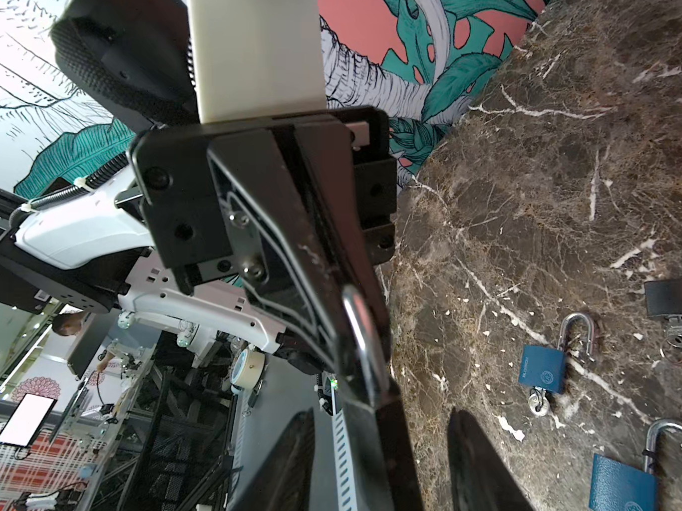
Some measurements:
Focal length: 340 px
Operator: Dragging the black padlock near [672, 299] to the right in the image: away from the centre or toward the centre?
Robot: away from the centre
Operator: Should someone push the key near [677, 338] leftward, as the camera sees it, to bring it within the gripper's reach?
Robot: yes
Operator: To tow the black padlock near [672, 299] closer to the centre of the photo, which side of it should the rope be tied to, right or left?
Robot: left
Operator: Swiping the key near [677, 338] away from the gripper: left or right, from the camera's view?
Robot: right
